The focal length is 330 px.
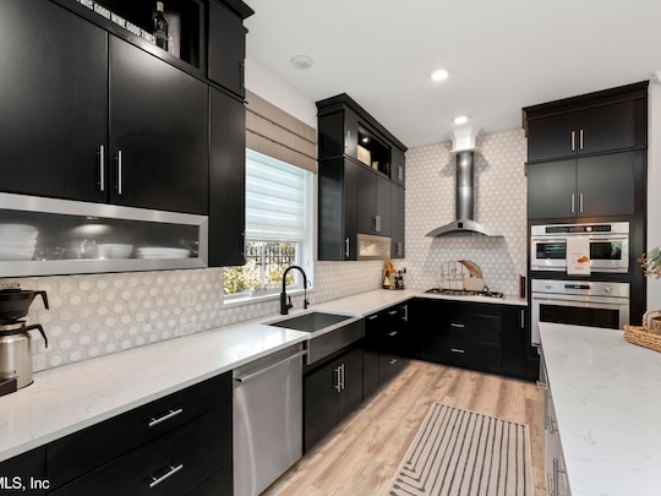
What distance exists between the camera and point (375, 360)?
3143 mm

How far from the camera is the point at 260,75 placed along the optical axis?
8.42 ft

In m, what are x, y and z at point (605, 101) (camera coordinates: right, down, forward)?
(2.53, -1.37, 3.25)

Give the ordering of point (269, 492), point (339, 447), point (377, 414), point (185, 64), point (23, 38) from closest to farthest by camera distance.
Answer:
point (23, 38) < point (185, 64) < point (269, 492) < point (339, 447) < point (377, 414)

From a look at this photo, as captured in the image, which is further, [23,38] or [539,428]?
[539,428]

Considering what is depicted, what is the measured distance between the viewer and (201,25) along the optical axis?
1.70 m

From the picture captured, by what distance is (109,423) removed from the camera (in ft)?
3.48

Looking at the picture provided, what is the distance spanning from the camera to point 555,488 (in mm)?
1336

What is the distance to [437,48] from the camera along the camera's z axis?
2.42 m

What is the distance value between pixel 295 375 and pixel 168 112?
163 centimetres

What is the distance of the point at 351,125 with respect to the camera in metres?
3.33

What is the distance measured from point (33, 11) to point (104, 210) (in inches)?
27.2

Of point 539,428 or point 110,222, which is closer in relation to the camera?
point 110,222

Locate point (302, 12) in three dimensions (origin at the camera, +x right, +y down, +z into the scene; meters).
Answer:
(-0.18, -1.45, 2.01)

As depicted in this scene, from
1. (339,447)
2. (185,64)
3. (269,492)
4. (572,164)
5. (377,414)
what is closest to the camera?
(185,64)

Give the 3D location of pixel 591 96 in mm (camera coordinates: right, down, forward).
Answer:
(2423, -1421, 3265)

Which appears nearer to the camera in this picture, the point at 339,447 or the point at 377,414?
the point at 339,447

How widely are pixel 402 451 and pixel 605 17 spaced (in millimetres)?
3114

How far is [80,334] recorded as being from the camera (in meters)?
1.50

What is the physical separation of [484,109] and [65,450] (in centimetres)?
413

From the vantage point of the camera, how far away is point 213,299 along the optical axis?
2204 mm

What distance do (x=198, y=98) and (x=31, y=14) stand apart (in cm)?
71

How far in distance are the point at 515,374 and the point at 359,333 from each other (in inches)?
81.9
